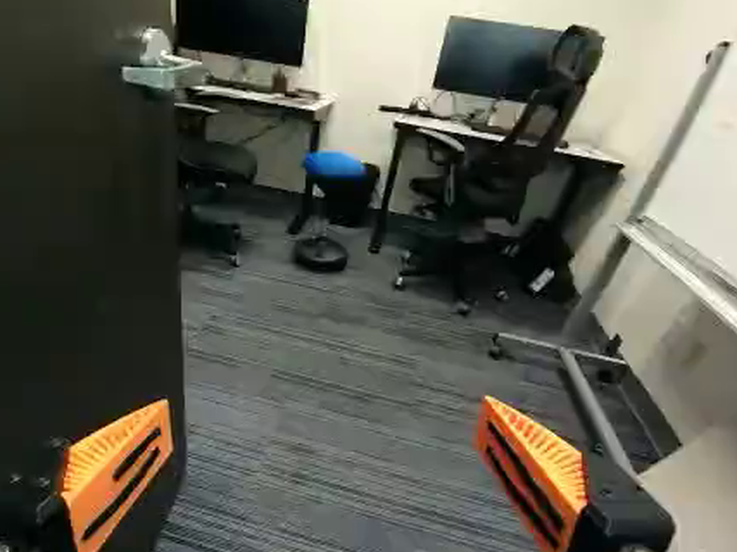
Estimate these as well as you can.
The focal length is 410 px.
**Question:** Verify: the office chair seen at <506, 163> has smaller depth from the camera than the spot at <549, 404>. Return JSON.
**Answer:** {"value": false}

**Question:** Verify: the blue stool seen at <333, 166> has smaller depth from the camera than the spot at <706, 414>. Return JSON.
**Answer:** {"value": false}

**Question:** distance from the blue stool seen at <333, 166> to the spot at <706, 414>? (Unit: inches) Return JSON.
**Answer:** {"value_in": 67.5}

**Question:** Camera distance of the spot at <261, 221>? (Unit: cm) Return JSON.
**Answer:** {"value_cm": 283.7}

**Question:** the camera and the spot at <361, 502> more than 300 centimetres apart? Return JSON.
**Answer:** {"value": false}

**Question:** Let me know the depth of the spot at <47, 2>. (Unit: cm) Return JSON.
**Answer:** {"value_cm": 34.0}

